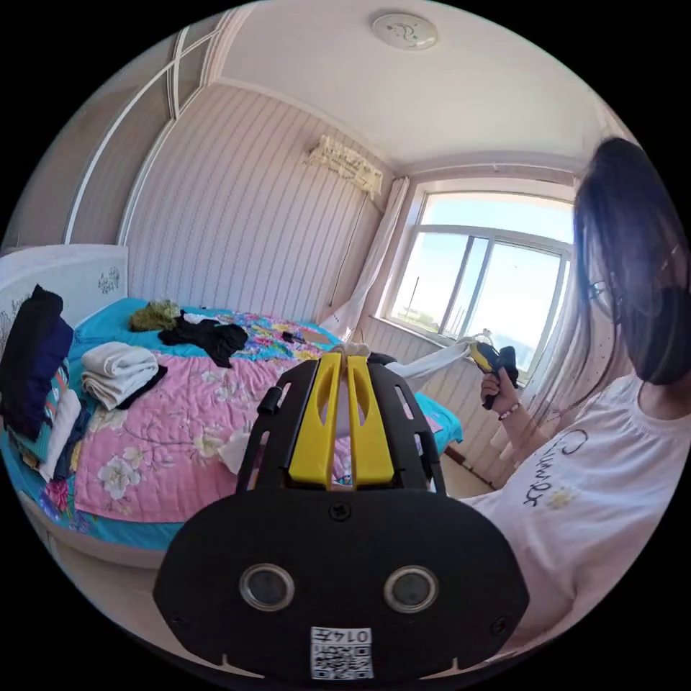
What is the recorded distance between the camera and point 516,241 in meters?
1.486

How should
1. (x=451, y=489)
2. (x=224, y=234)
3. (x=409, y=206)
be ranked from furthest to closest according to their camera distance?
(x=409, y=206)
(x=224, y=234)
(x=451, y=489)

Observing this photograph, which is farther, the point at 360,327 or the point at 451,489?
the point at 360,327

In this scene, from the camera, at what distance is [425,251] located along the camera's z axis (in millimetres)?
2388

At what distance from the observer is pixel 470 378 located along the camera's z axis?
1725 mm

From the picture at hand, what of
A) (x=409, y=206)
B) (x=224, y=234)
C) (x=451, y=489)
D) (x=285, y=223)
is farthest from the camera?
(x=409, y=206)

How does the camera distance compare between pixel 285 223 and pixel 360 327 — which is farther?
pixel 360 327

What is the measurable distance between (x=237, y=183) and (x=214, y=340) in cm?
165.0

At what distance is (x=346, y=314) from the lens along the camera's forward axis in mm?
2722

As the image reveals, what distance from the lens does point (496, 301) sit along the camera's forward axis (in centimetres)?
168.9

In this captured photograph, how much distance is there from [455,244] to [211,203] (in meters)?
2.739

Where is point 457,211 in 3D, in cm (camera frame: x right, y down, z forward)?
(140.1, -181.2, 203.9)

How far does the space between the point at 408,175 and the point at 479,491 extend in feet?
12.875

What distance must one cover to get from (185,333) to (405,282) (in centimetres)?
252.3

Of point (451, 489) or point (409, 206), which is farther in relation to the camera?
point (409, 206)

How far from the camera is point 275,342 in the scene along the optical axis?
159.4 centimetres

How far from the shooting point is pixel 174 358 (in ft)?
2.778

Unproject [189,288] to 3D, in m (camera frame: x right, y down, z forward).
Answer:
(-1.677, -0.656, 1.675)

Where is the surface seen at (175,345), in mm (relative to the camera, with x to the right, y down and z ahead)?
(-1054, -35, 963)

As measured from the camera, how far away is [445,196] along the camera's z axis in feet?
6.987

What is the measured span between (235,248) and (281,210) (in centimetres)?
65.8

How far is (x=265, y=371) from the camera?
43.55 inches

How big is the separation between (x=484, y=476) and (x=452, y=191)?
3410 mm
